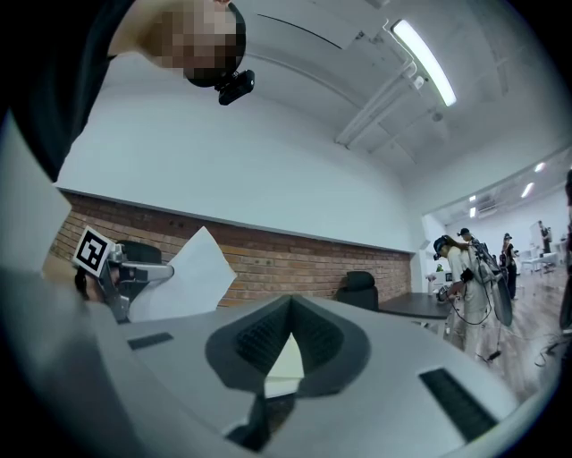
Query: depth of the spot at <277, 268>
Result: I'd estimate 97.8 centimetres.
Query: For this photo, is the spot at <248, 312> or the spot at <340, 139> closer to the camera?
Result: The spot at <248, 312>, by the look of it.
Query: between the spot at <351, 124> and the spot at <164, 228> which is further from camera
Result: I'd go with the spot at <351, 124>.
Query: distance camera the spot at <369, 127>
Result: The spot at <369, 127> sits about 130.4 centimetres away.
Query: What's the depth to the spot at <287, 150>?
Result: 116.4 centimetres.
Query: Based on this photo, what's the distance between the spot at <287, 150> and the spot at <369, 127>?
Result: Estimated: 114.5 centimetres.
